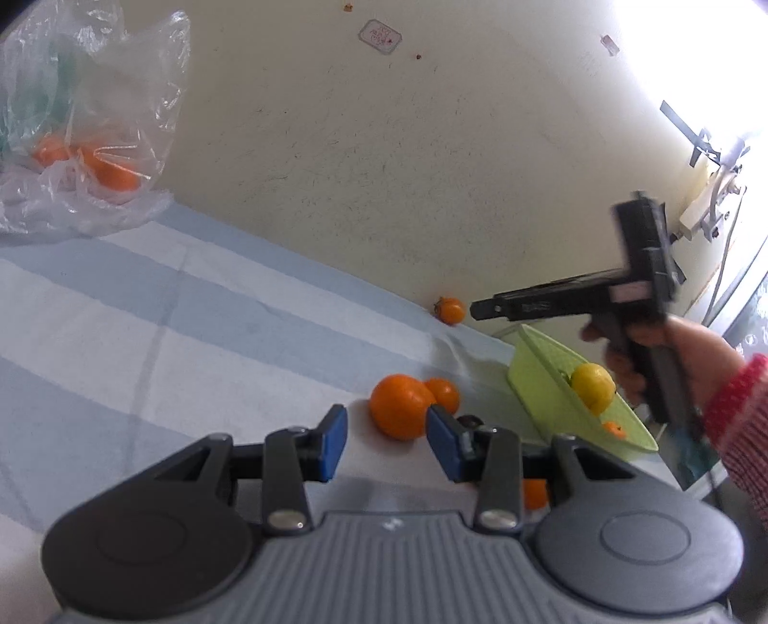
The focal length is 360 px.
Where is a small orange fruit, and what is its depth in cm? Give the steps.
Pixel: (398, 403)
Edges: (390, 436), (410, 377)
Size in pixels = √((410 - 390)² + (436 - 377)²) = 62 px
Actual size ≈ 3.5 cm
Depth = focal length · actual size / size in pixels = 360 · 3.5 / 62 = 20.3 cm
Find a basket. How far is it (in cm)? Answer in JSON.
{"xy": [556, 408], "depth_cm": 28.8}
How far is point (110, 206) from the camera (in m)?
0.182
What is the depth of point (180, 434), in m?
0.126
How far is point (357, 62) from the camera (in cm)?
24.5
